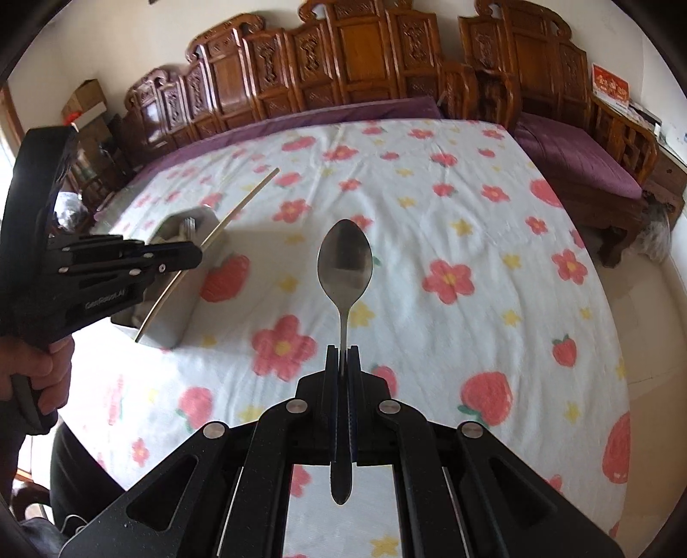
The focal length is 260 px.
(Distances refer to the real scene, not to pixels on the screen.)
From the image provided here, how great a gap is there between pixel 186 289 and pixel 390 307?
24.3 cm

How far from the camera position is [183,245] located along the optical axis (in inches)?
6.68

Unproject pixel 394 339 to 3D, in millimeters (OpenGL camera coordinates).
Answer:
(48, -46, -235)

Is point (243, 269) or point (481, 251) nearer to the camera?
point (481, 251)

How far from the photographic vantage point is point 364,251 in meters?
0.136

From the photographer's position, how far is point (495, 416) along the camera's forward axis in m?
0.174

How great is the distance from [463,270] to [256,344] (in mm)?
230

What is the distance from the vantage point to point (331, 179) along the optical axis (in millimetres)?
407

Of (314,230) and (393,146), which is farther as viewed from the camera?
(393,146)

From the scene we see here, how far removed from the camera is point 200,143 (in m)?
1.176

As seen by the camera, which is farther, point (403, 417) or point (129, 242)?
point (129, 242)

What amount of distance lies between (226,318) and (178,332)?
6.7cm

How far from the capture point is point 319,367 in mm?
233

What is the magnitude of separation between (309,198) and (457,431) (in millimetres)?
380

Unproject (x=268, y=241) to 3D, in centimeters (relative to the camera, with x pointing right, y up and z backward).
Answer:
(-10.0, 6.5, -34.7)

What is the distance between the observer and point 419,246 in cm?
29.3

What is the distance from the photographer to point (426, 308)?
0.808 feet

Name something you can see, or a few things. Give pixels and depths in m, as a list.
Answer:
- tray [172, 318]: 0.263 m
- steel spoon [345, 258]: 0.136 m
